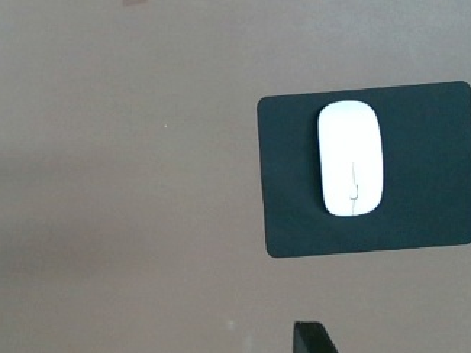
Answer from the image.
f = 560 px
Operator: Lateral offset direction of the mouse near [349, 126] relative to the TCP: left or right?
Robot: right
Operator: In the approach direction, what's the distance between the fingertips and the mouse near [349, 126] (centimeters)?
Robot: around 37.3 centimeters
